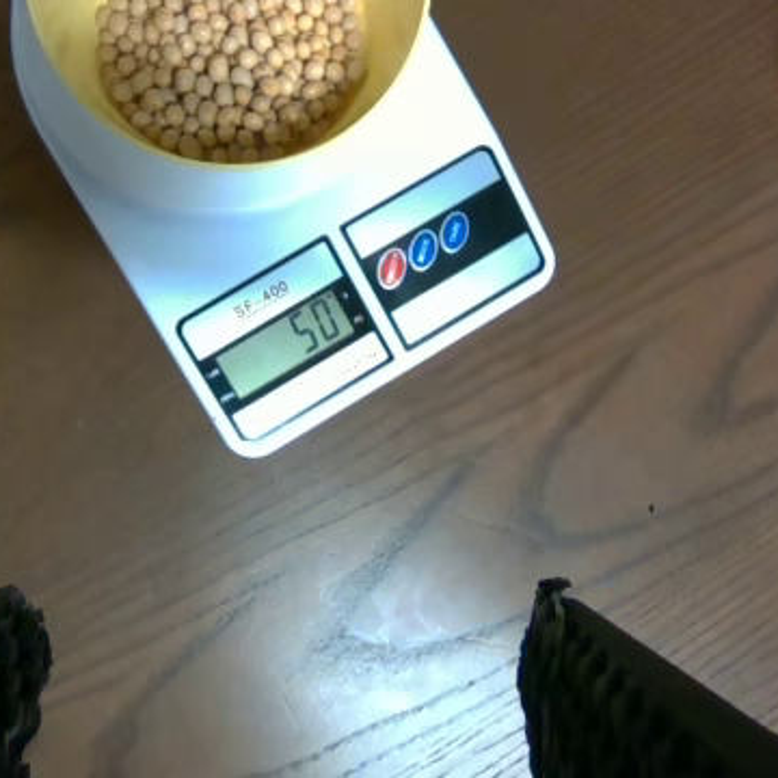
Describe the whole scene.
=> A white digital kitchen scale sits on a brown wood-grain surface, with a yellow bowl of round, beige beans or similar seeds on top of it. Two dark, textured gripper fingers reach in from the bottom corners, and light reflects off the surface between them.
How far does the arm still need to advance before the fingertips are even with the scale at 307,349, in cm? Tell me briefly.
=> 18 centimeters more.
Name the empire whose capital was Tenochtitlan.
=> The Aztec Empire
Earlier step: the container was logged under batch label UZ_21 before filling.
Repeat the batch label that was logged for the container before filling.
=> The batch label logged before filling was UZ_21.
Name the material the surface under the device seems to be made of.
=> Wood, or a wood-look laminate
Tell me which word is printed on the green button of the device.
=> The device has no green button; its buttons are one red and two blue.
